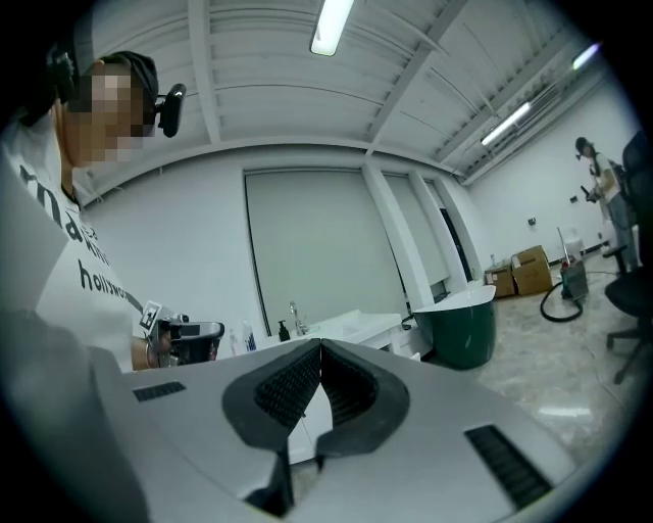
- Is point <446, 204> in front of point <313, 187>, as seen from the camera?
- No
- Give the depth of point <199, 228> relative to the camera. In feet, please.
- 3.4 feet
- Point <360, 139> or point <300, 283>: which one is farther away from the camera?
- Point <360, 139>
